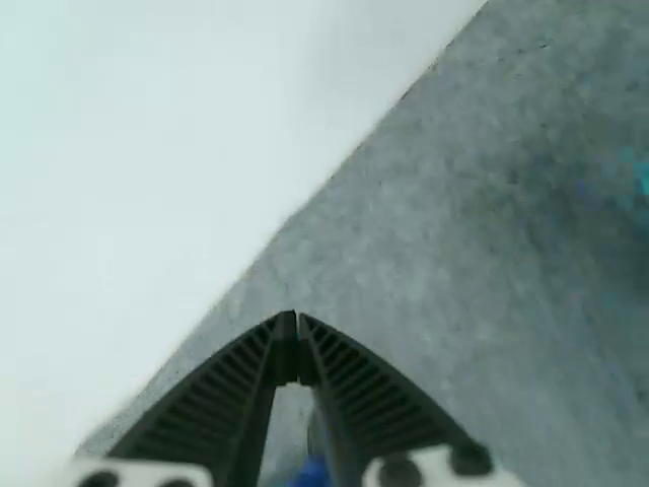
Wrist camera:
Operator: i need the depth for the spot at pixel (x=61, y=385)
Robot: Roughly 38.7 centimetres
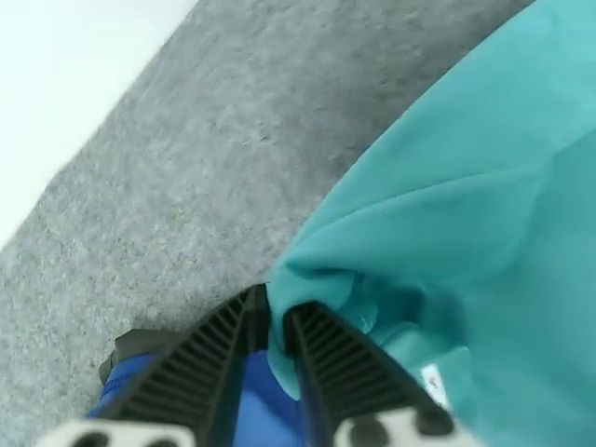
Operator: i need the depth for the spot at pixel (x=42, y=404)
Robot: Roughly 31.9 centimetres
